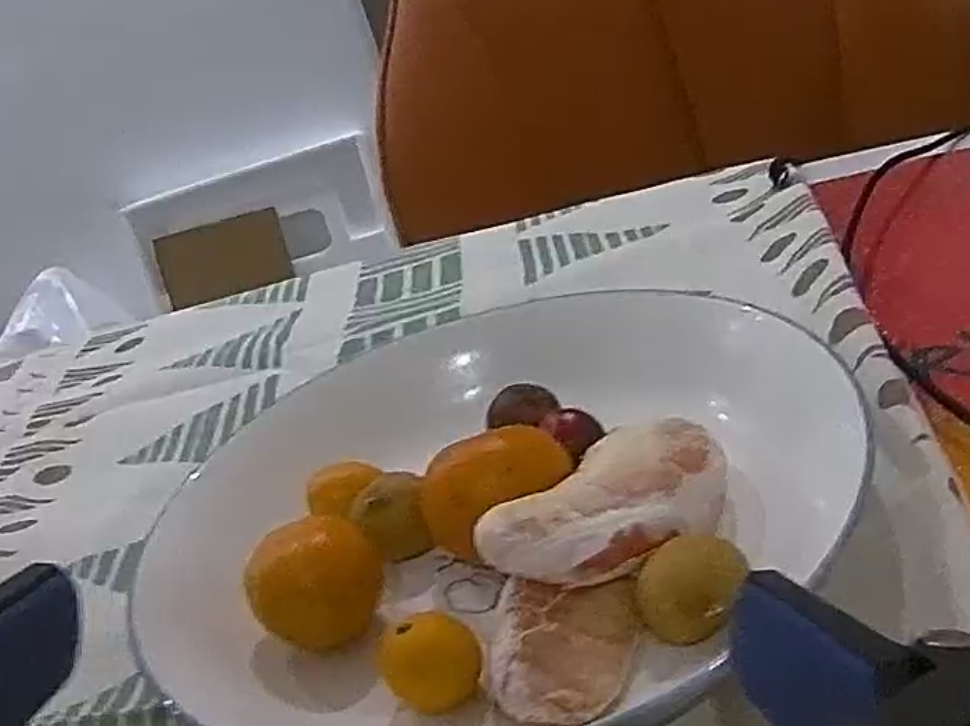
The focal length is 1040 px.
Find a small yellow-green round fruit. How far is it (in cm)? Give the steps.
Location: (688, 585)
Edges: (660, 639), (711, 536)
Size in pixels = √((711 - 660)² + (639 - 536)²) = 115 px
True size ≈ 2.6 cm
Depth = focal length · true size / size in pixels = 1040 · 2.6 / 115 = 23.5 cm
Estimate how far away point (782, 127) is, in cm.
73.0
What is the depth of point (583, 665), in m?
0.222
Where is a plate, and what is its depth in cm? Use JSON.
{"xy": [757, 379], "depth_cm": 28.4}
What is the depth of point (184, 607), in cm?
27.0
